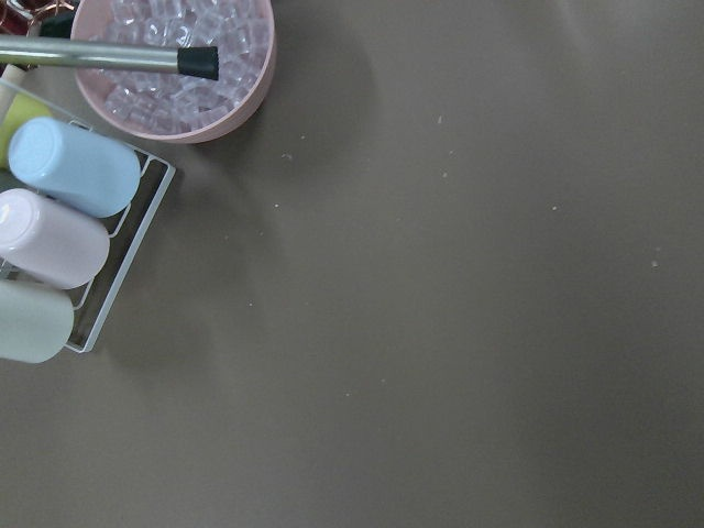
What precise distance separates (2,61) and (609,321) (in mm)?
621

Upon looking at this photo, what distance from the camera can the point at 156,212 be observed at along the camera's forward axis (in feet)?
1.85

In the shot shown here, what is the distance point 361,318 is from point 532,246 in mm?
188

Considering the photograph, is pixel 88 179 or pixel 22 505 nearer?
pixel 88 179

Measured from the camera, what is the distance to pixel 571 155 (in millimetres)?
517

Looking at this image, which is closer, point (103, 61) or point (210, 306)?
point (103, 61)

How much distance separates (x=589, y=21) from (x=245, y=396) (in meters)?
0.53

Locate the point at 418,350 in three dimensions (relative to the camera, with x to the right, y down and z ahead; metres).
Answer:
(0.067, 0.085, 0.520)

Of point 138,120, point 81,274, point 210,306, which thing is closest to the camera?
point 81,274

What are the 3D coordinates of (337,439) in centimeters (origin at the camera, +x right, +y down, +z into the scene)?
(-1.6, 17.6, 52.3)

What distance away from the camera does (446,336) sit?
518mm

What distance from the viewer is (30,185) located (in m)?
0.42

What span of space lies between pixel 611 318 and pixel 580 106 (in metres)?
0.22

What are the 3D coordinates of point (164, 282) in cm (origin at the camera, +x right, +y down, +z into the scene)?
(-20.4, 1.6, 55.6)

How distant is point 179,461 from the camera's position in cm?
54.0

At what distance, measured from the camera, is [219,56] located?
0.52m

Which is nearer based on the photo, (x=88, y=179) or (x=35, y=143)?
(x=35, y=143)

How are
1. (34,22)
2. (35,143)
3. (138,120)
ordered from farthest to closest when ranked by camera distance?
(34,22) > (138,120) > (35,143)

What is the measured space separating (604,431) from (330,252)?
322 mm

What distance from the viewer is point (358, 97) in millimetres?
547

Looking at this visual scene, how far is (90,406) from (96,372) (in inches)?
1.46

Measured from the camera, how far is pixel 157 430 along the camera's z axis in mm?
545

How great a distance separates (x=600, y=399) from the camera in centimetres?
49.8
